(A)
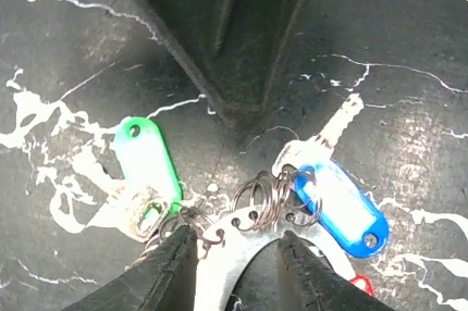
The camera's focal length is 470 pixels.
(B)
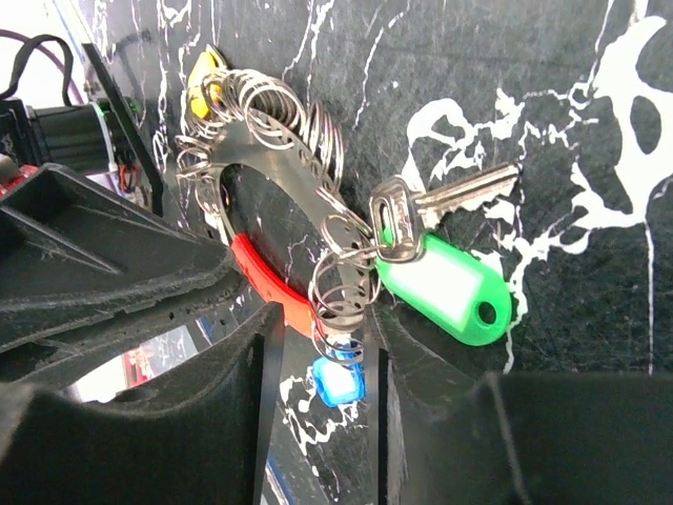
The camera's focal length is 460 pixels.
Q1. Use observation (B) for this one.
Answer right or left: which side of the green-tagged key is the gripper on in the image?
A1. Left.

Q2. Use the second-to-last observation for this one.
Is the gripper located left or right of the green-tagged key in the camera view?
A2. Right.

